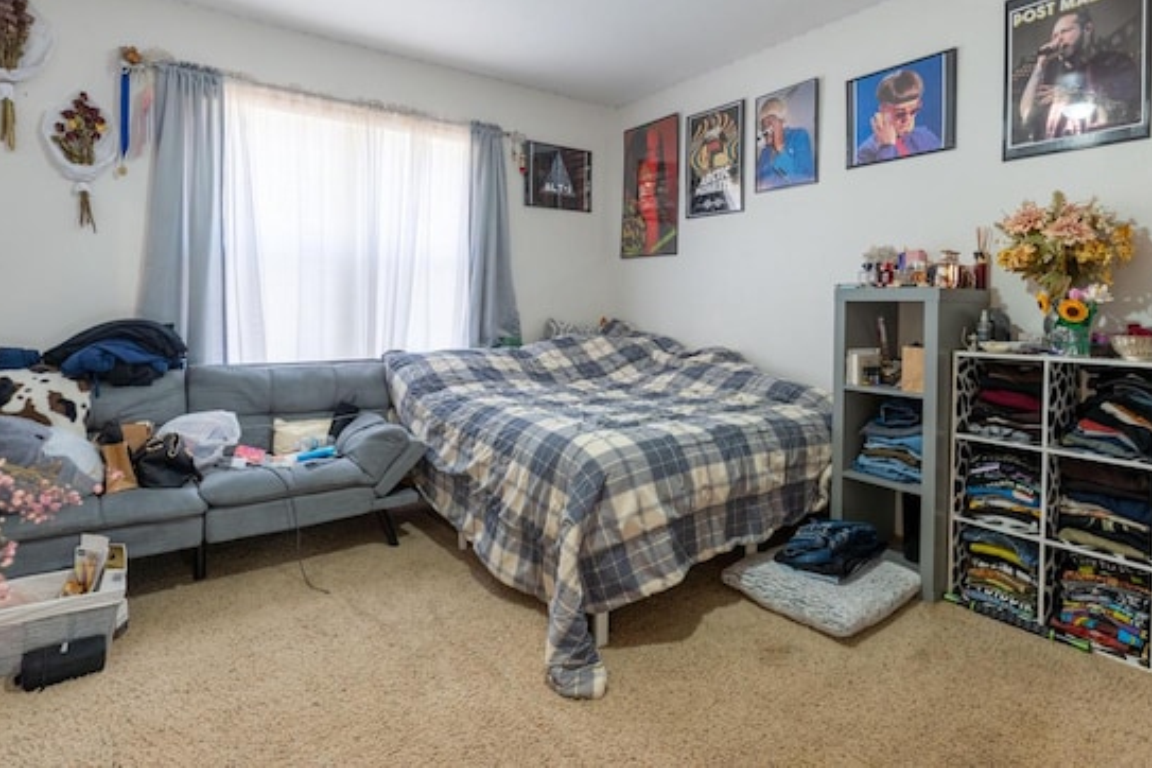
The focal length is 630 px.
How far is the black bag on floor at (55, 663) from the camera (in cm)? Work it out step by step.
Edges: (14, 676), (107, 648)
Real span: about 29.0 cm
Span in the image = sqrt((107 - 14)^2 + (676 - 648)^2) = 97 px
Depth = focal length * real span / span in the image = 630 * 29.0 / 97 = 188.4 cm
